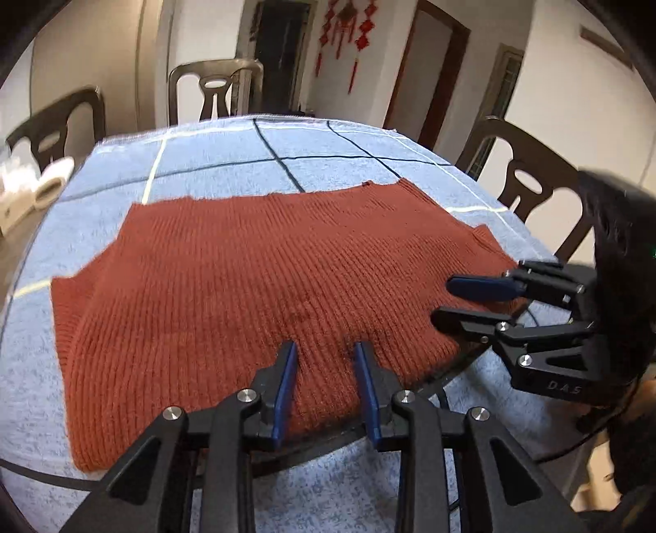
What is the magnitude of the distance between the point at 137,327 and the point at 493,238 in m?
0.319

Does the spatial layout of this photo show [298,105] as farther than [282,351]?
Yes

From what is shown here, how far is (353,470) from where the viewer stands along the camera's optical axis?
0.094m

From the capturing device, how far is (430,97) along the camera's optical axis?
225.0cm

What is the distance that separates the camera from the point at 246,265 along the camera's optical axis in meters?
0.151

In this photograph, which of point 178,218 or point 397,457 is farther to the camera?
point 178,218

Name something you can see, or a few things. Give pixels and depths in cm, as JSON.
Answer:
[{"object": "rust-red knitted garment", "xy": [263, 279], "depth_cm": 14.5}]

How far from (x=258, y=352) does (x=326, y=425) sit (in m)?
0.047

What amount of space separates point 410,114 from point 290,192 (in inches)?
119.78

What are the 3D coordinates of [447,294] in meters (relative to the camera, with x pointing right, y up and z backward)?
(0.088, -0.009, -0.164)

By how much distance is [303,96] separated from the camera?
111.72 inches

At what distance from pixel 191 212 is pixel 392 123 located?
2.927 m

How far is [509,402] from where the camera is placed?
123mm

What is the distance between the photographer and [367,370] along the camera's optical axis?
9.5 cm

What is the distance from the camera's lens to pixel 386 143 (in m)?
0.457

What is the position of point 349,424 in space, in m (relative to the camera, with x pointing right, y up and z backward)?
(0.012, -0.068, -0.105)

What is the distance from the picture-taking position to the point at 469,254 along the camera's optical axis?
0.198 m

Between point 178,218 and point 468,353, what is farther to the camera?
point 178,218
